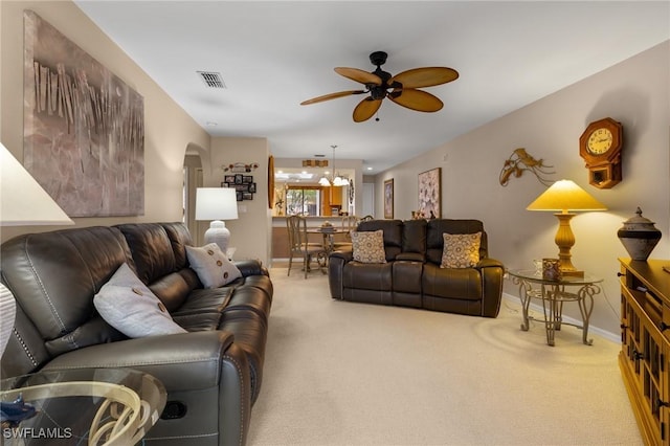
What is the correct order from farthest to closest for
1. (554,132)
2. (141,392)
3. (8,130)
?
1. (554,132)
2. (8,130)
3. (141,392)

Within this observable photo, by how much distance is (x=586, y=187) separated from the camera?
3.07 meters

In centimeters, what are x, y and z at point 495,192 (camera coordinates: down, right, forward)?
(-42, 219, 440)

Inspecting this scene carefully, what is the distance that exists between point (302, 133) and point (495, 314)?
364 cm

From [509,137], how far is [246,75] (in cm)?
323

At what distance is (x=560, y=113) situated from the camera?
3.30 m

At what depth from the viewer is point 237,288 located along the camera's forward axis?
2.76m

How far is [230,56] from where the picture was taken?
2.58 meters

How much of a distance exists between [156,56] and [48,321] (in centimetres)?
220

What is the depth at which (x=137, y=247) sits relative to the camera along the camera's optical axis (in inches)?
84.4

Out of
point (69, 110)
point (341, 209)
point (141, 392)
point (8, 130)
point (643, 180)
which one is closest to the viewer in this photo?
point (141, 392)

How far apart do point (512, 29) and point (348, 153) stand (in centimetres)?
466

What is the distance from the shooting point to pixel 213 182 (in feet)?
17.3

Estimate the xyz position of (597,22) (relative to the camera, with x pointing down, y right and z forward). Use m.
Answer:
(-1.33, 1.74, 2.15)

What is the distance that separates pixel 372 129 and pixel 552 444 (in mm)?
4195

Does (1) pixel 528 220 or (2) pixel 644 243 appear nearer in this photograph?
(2) pixel 644 243

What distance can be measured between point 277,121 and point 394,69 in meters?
2.00

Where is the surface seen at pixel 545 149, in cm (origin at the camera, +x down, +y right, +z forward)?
(-80, 228, 350)

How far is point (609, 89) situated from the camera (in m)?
2.81

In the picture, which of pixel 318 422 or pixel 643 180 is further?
pixel 643 180

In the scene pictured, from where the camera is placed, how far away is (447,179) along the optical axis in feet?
19.1

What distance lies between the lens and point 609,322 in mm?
2848
